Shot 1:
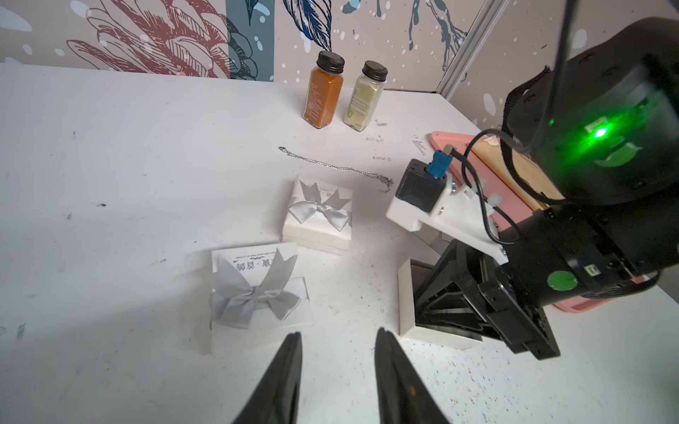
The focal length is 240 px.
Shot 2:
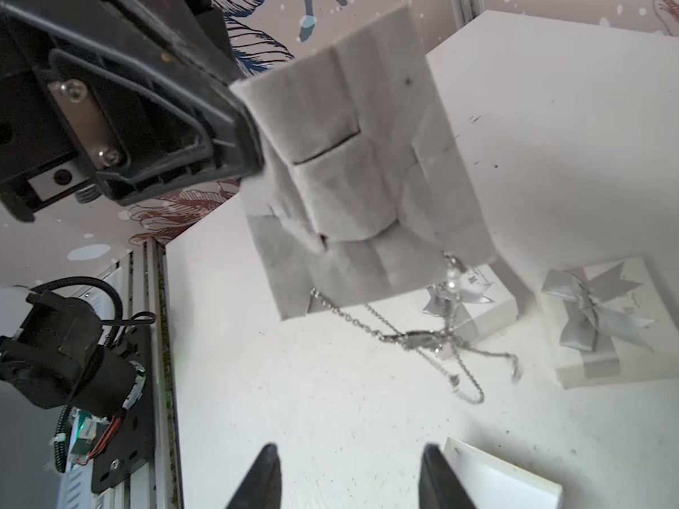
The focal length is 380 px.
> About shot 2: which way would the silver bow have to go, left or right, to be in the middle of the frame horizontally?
left
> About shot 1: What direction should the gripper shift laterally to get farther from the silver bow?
right
